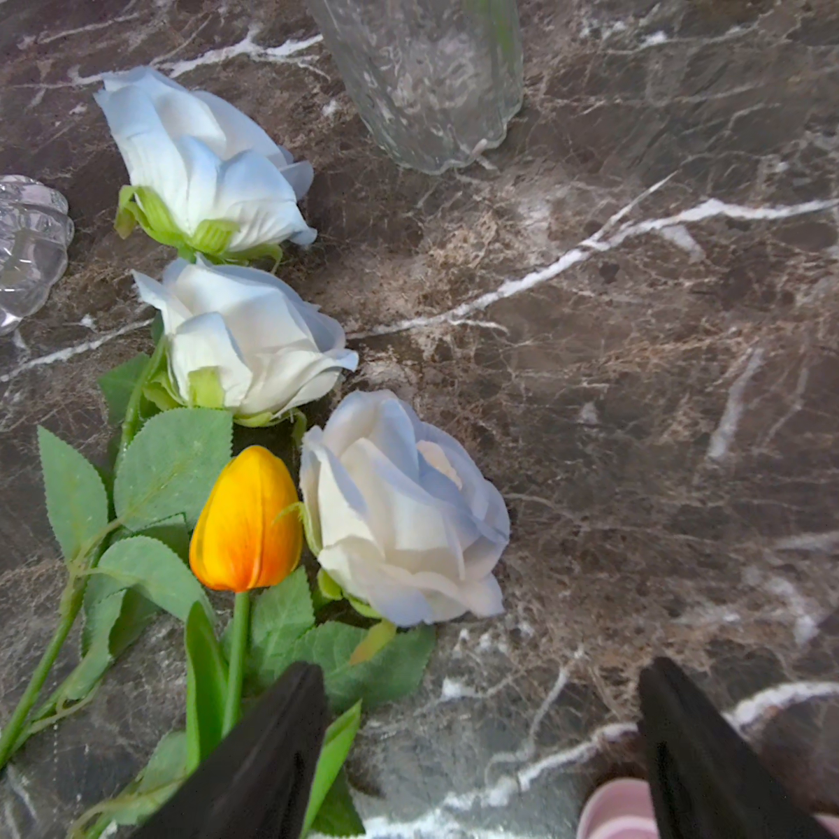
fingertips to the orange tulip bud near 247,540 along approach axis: 56 millimeters
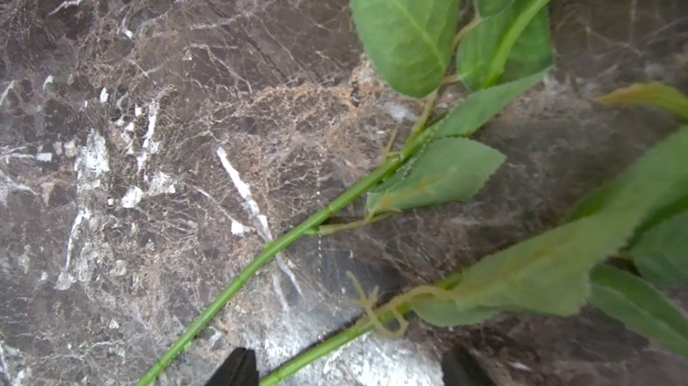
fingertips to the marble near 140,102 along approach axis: 133 millimeters
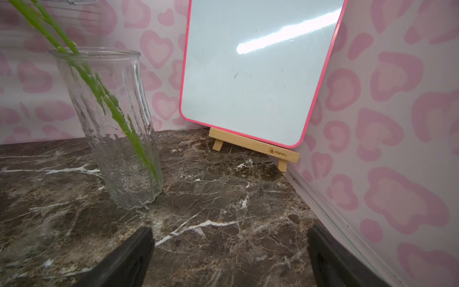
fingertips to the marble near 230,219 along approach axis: 106 millimeters
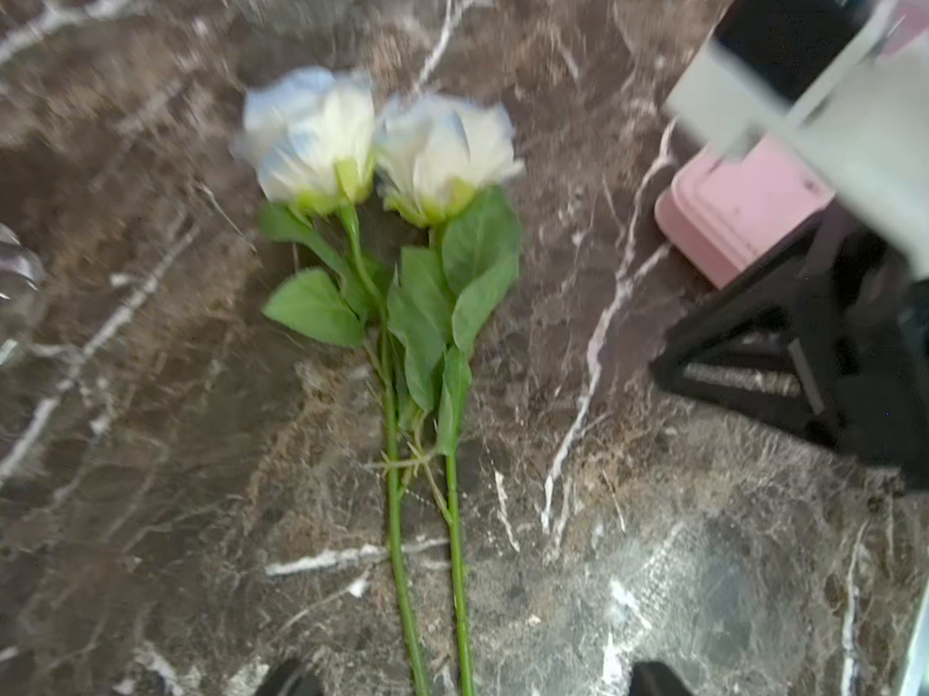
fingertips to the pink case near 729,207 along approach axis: 258 millimeters
